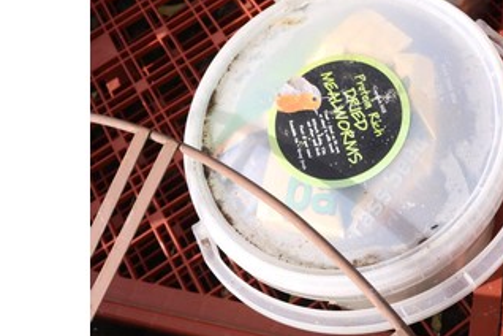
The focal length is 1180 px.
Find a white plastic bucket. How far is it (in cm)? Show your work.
Pixel: (385, 178)
Edge pixels: (252, 305), (451, 7)
Span in the image = √((451 - 252)² + (305 - 7)²) = 358 px
Physical span ≈ 24.8 cm
Depth = focal length · physical span / span in the image = 1180 · 24.8 / 358 = 81.7 cm
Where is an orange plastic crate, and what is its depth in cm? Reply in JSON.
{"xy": [209, 2], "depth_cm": 106.2}
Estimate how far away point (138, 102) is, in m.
1.023
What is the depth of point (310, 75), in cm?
84.2
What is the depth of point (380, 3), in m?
0.876
